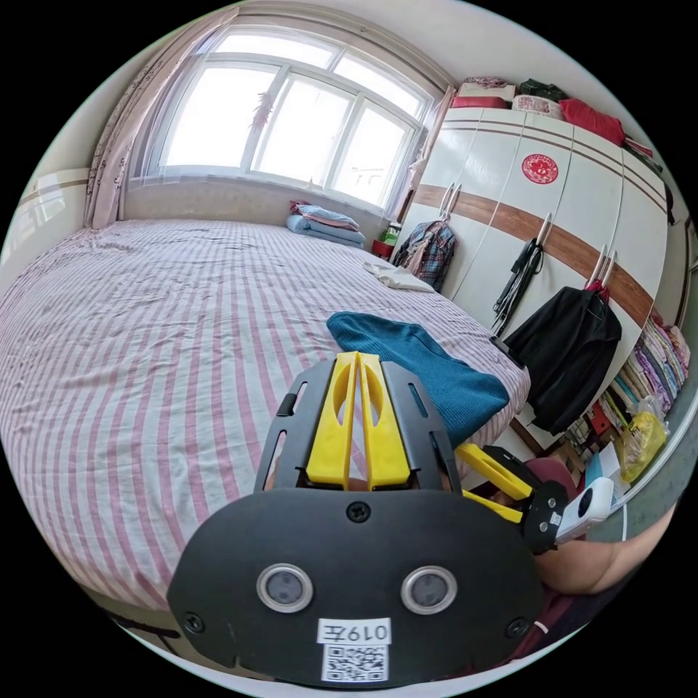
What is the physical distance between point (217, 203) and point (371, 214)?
72.89 inches

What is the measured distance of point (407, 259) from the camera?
200.6 cm

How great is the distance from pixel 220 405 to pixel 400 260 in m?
2.295

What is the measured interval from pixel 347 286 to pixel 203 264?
587 millimetres

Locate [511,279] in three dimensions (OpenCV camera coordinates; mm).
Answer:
(1334, -616, 1336)

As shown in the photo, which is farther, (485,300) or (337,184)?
(337,184)

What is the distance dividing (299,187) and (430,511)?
2.517 meters

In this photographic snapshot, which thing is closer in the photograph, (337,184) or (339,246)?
(339,246)

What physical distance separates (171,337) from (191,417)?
0.203 metres

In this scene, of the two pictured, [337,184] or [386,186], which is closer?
[337,184]

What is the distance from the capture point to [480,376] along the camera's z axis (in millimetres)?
424

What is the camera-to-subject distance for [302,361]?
1.231 ft

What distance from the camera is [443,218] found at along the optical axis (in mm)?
1781

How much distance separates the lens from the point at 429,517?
4.3cm

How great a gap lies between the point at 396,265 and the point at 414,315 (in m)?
1.666

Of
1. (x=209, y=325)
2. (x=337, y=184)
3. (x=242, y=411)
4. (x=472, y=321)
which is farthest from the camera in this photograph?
(x=337, y=184)

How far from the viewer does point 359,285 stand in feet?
2.867

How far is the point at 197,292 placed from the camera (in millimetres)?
456

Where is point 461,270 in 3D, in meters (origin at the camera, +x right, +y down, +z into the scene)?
(1.083, -0.817, 1.766)

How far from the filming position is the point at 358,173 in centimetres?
210.5

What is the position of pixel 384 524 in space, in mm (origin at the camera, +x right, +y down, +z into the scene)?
(9, 46, 43)

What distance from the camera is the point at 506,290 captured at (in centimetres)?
139.5

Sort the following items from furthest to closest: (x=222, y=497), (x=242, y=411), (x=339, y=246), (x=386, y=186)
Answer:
(x=386, y=186) → (x=339, y=246) → (x=242, y=411) → (x=222, y=497)
